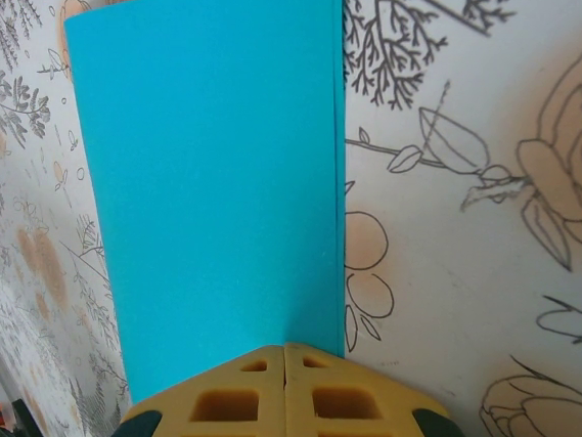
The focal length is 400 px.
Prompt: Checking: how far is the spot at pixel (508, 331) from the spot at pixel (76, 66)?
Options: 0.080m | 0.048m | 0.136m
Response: 0.136m

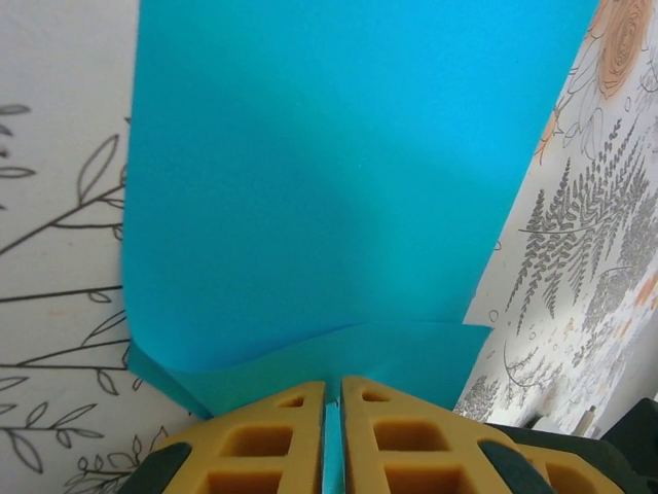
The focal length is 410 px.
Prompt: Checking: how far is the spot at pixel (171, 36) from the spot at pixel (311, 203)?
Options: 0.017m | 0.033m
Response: 0.033m

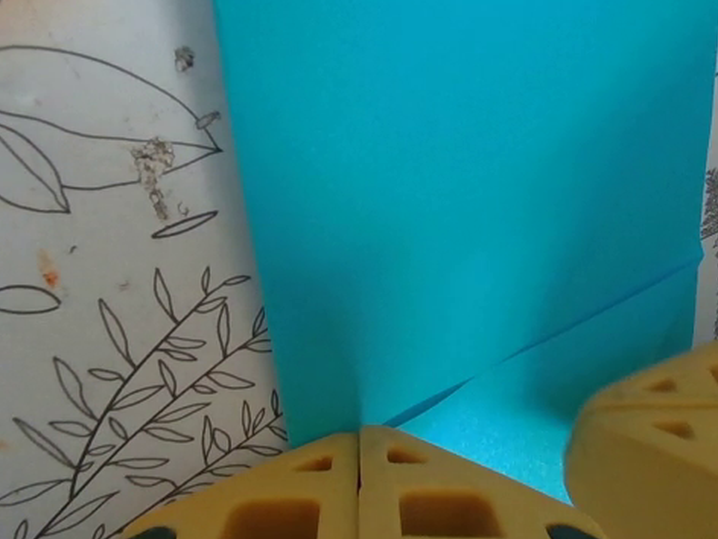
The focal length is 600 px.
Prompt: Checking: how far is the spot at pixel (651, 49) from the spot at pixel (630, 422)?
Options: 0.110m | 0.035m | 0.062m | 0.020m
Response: 0.062m

